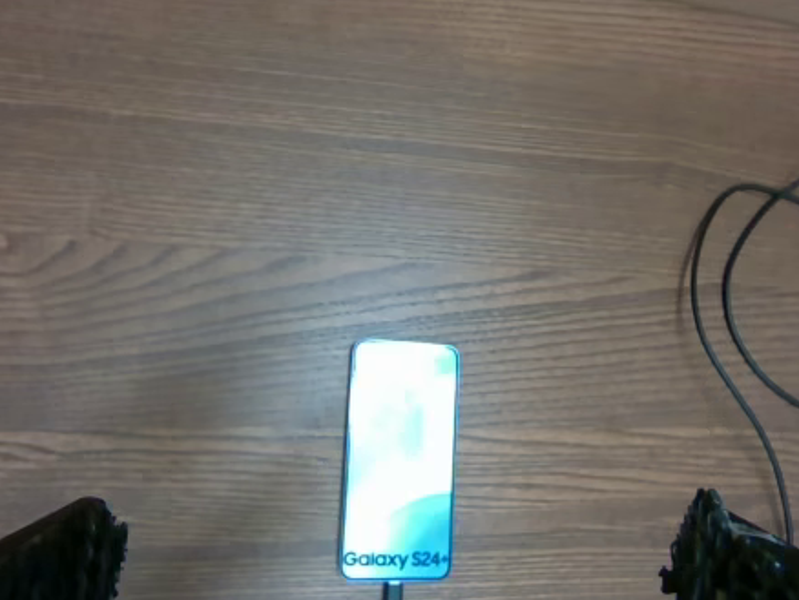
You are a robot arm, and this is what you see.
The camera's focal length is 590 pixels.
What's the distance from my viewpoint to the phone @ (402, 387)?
0.41m.
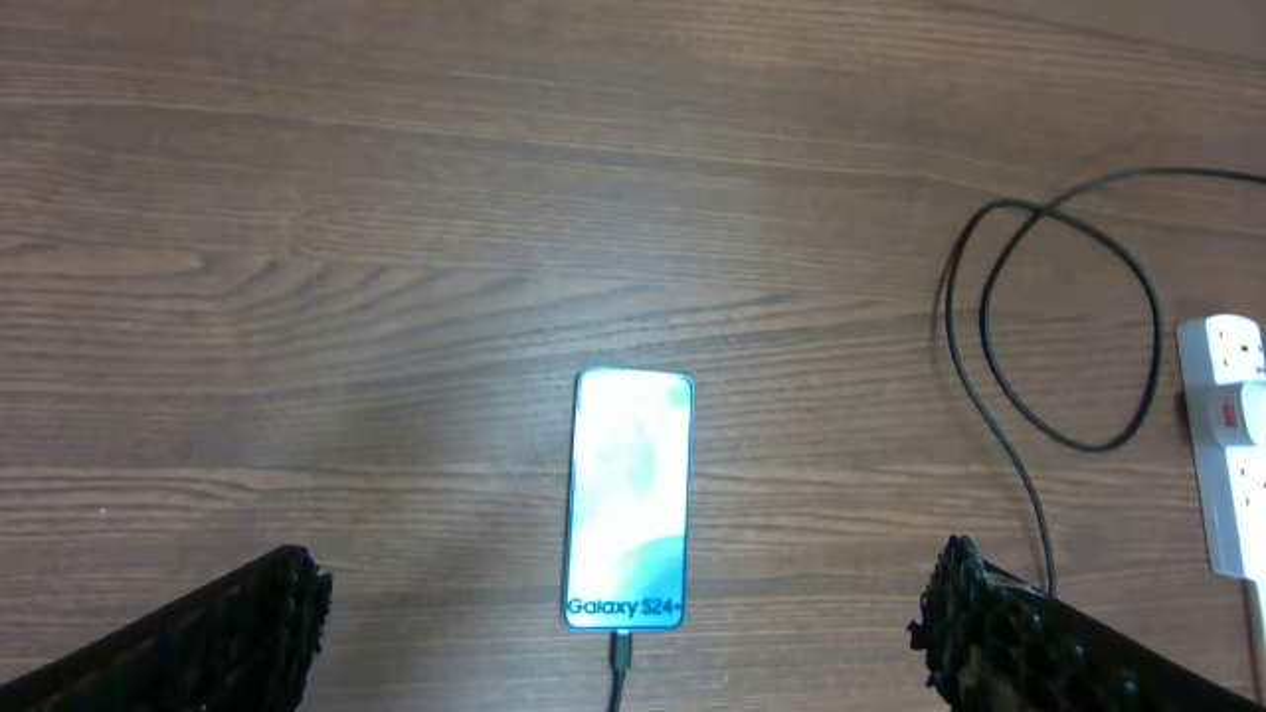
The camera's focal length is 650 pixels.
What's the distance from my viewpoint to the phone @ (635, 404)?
0.41m.
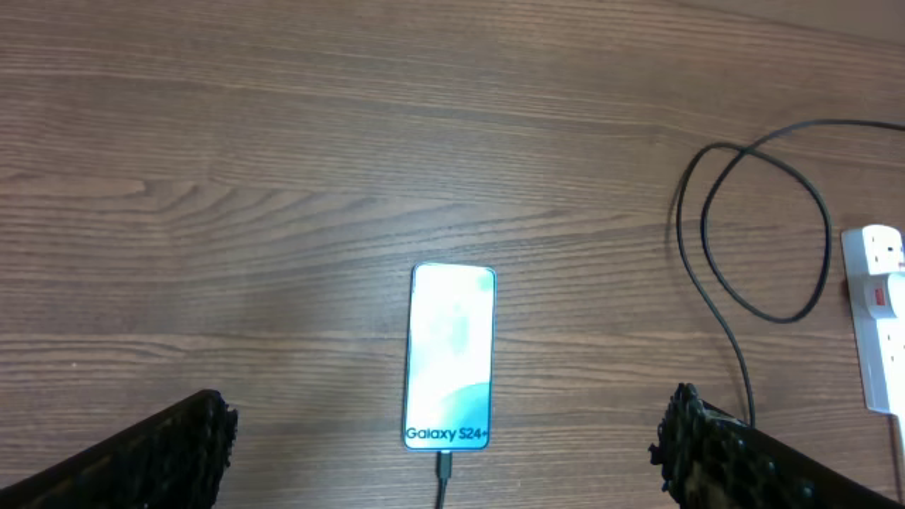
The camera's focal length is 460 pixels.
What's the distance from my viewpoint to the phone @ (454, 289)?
0.41m.
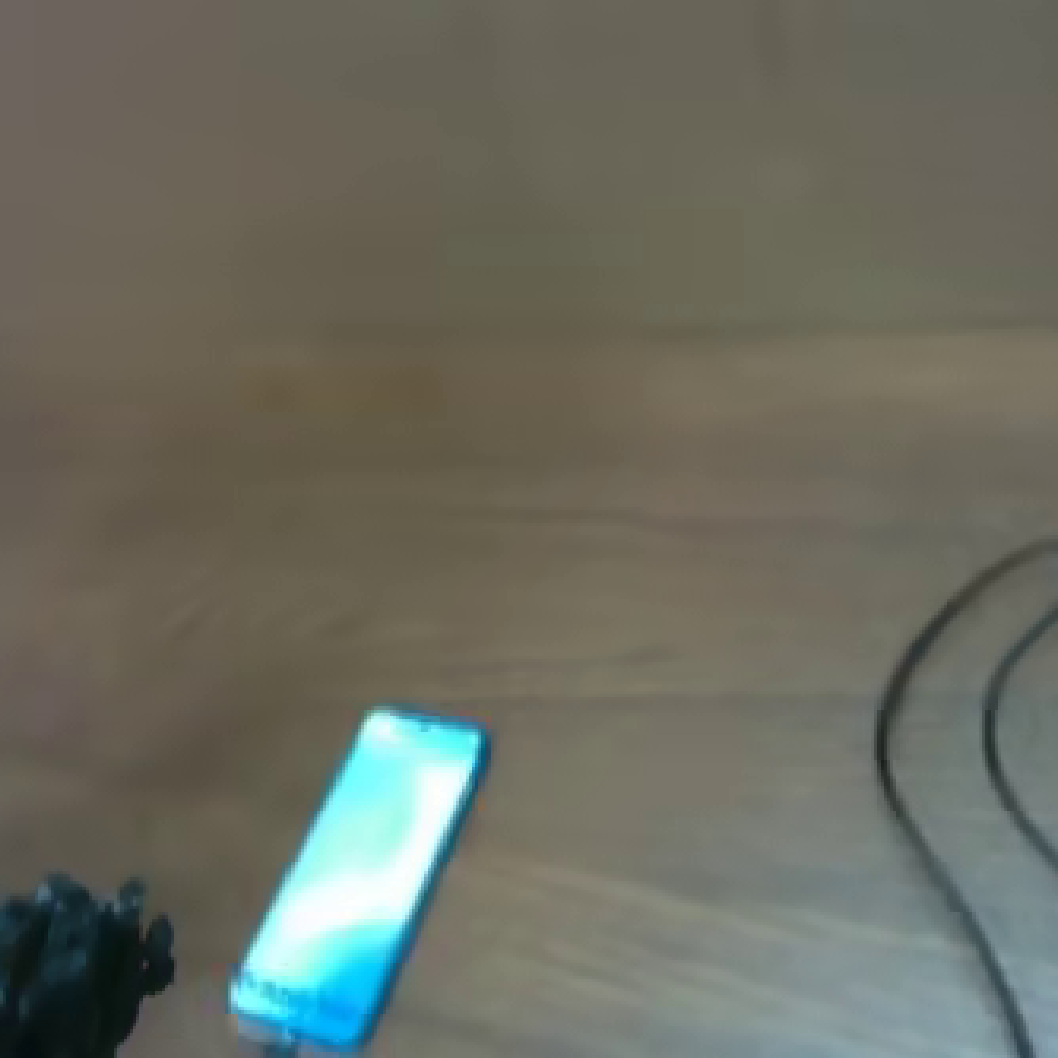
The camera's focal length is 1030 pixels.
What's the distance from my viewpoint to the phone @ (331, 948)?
0.47m.
